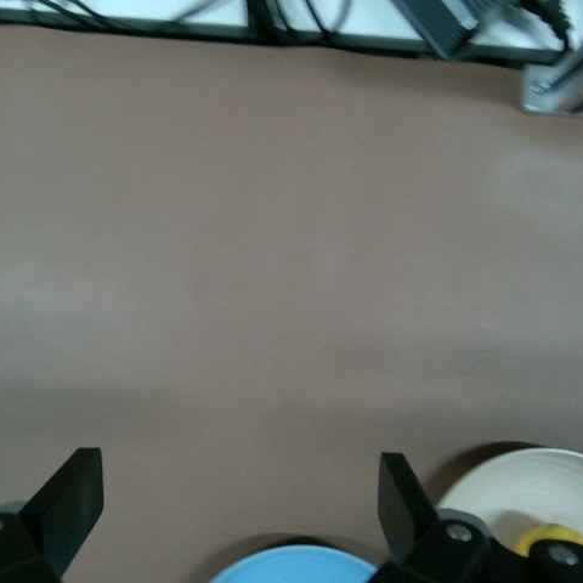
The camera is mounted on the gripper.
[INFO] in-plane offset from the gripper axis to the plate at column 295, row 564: 3 cm to the right / 16 cm down
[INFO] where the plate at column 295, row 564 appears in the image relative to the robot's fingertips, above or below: below
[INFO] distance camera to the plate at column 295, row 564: 36 cm
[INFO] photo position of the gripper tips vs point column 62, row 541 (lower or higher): higher
